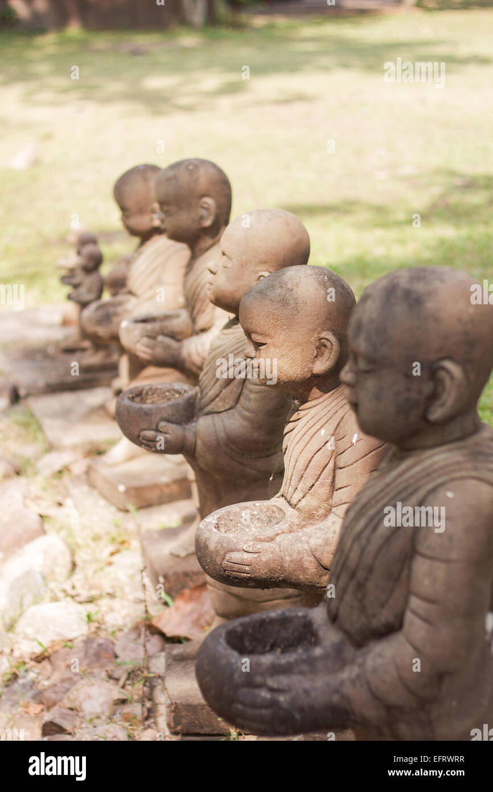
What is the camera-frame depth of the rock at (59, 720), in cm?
309.2
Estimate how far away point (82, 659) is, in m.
3.508
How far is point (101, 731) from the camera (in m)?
3.027
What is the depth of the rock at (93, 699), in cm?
321.1
